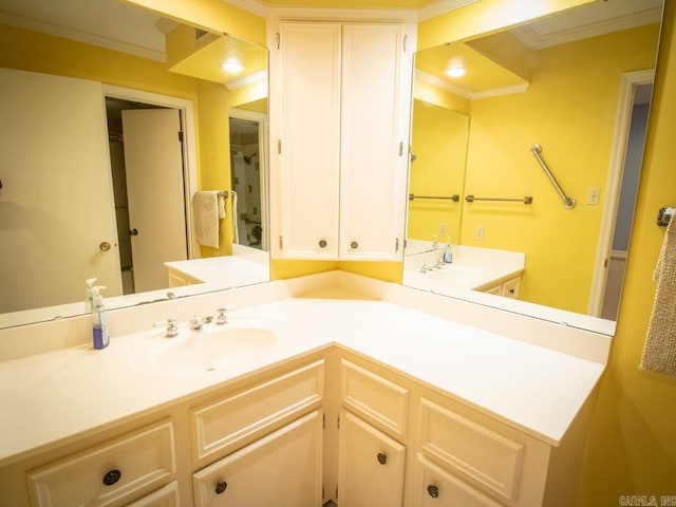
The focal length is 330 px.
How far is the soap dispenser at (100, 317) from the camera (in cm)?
113.3
